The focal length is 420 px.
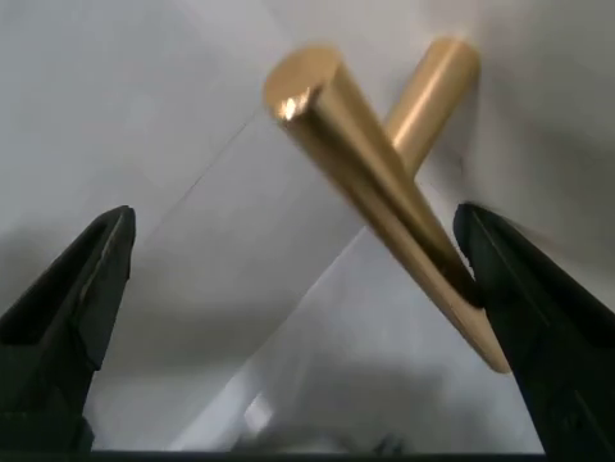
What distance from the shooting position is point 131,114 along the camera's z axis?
1.574 feet

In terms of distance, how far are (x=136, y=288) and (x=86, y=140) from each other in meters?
0.251

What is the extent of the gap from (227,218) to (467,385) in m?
0.451

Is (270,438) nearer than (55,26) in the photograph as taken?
No

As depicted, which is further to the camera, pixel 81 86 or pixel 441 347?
pixel 441 347

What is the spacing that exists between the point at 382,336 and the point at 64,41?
66.0 centimetres

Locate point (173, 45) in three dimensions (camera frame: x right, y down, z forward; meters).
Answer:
(-0.152, -0.212, 0.464)

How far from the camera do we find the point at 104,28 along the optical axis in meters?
0.413

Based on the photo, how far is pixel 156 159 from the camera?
52.8 cm

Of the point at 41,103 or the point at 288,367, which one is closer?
the point at 41,103

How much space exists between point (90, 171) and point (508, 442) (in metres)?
0.673

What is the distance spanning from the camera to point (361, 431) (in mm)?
727

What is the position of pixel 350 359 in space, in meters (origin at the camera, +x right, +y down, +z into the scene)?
(0.079, 0.241, 0.794)

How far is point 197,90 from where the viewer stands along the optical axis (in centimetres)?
51.1

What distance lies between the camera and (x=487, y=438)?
0.632m

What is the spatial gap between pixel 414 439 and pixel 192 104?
60.2cm

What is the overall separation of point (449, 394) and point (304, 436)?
27.4cm

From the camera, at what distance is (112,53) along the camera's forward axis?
430 millimetres

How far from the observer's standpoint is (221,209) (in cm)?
62.3

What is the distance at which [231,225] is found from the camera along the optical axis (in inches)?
25.46

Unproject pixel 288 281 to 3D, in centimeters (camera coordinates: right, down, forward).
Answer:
(-3.6, 9.6, 79.3)
